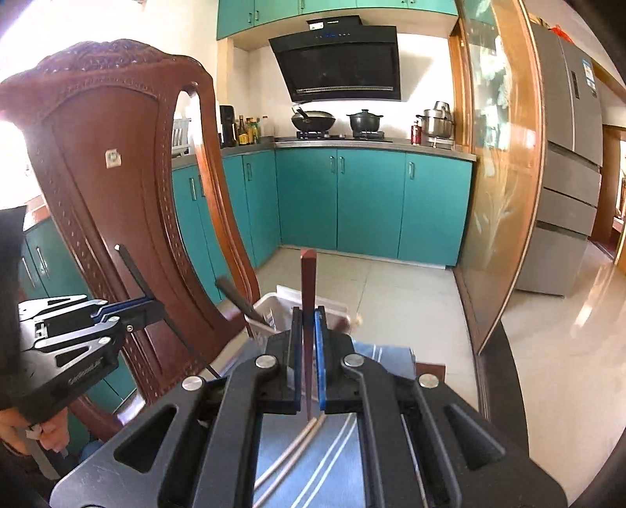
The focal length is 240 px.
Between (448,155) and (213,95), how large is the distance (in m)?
1.30

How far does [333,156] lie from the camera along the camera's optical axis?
1400mm

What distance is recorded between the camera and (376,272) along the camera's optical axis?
1499 millimetres

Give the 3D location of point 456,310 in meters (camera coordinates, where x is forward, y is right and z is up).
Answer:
(1.116, 0.801, -0.311)

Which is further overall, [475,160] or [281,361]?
[475,160]

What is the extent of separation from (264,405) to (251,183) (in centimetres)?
139.0

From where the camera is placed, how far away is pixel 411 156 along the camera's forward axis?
4.055 feet

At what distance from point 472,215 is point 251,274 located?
133.1 cm

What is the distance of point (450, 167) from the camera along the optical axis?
1.18 m

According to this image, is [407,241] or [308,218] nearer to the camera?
[407,241]

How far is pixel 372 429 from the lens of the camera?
5.2 cm

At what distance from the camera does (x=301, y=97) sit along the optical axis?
5.462ft

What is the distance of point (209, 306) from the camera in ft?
1.21

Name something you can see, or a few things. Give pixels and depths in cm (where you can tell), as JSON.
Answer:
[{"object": "red-brown chopstick", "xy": [308, 297]}, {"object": "wooden chair", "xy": [117, 188], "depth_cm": 22.8}, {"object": "white basket", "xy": [266, 309], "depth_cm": 37.4}, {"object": "black chopstick", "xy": [135, 270]}]

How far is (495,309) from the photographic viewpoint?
0.75m

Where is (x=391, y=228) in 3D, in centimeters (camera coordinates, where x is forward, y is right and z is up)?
(147.4, 52.0, 16.5)

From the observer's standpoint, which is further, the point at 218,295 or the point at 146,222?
the point at 218,295

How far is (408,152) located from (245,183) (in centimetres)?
95.3
